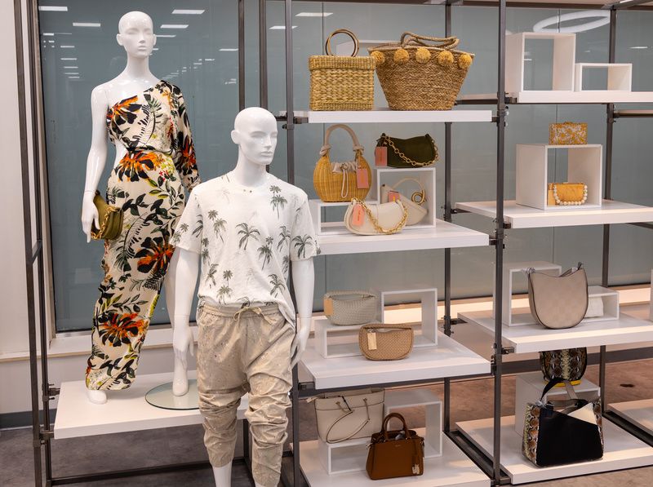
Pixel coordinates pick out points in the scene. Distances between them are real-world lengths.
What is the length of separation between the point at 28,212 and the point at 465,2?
2.25 m

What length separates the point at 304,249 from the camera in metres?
3.08

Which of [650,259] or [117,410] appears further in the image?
[650,259]

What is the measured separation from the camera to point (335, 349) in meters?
3.72

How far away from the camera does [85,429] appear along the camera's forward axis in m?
3.28

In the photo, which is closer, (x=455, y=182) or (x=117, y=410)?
(x=117, y=410)

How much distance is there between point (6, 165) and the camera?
421 cm

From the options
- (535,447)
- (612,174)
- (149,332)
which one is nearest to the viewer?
(535,447)

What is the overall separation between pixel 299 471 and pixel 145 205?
4.32 feet

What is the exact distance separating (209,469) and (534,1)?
2836 mm

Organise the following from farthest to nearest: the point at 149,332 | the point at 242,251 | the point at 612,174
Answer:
the point at 612,174, the point at 149,332, the point at 242,251

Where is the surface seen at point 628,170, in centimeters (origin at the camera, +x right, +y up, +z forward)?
(206, 49, 559)

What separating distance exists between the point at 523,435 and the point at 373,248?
1203 millimetres

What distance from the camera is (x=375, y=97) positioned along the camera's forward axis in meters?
4.91

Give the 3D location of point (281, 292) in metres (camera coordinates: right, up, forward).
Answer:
(-0.17, -0.18, 3.03)

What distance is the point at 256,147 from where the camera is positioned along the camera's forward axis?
2.88 meters

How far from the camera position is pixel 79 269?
4648 millimetres

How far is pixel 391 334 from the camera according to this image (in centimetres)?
353

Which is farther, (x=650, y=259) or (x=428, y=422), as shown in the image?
(x=650, y=259)

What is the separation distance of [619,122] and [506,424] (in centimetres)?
236

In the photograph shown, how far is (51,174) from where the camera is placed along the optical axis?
4504 millimetres

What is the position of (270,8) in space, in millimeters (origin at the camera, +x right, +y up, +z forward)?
(-312, 1310, 4578)

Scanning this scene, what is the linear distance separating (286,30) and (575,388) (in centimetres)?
222
